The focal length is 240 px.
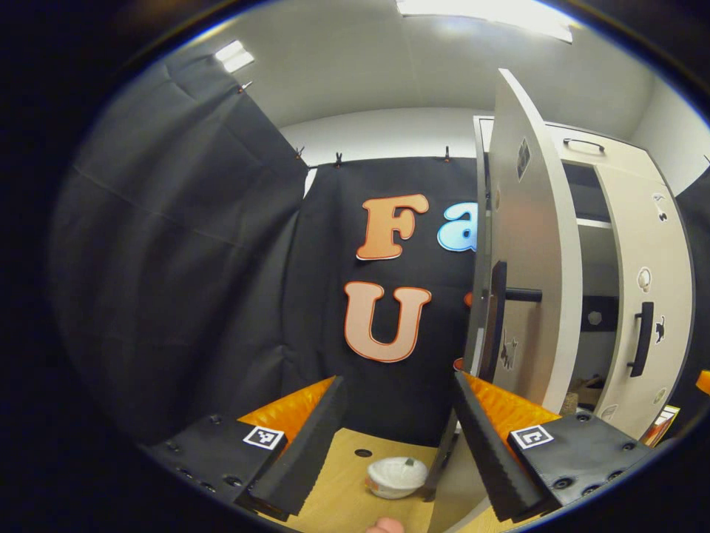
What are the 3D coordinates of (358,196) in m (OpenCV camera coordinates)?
(0.007, -0.391, 1.124)

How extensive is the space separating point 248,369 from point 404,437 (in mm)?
718

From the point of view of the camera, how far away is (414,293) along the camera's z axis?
0.90 meters

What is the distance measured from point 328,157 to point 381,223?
68.3 centimetres

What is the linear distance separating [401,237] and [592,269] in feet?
2.48

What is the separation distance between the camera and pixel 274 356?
2.807 ft

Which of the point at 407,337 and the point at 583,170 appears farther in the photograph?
the point at 407,337

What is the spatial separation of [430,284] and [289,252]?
615mm

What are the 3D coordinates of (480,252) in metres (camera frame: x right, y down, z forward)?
(0.220, -0.030, 0.375)

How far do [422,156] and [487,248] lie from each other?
38.16 inches

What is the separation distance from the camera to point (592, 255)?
384mm

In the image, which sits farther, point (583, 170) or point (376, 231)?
point (376, 231)

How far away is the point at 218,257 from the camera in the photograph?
67.9 cm

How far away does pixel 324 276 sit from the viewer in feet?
3.46

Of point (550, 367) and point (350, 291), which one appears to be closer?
point (550, 367)

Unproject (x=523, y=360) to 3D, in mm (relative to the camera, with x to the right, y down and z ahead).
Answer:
(117, 79, 125)

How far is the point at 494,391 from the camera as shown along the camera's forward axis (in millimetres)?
98

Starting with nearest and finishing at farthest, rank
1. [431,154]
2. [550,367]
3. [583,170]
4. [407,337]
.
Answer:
[550,367] → [583,170] → [407,337] → [431,154]

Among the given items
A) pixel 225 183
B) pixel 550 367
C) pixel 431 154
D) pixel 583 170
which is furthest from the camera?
pixel 431 154

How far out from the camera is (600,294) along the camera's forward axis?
39.5cm

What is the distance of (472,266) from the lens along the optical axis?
858 mm

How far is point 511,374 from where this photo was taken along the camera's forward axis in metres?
0.14

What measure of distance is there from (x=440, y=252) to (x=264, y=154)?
0.88m
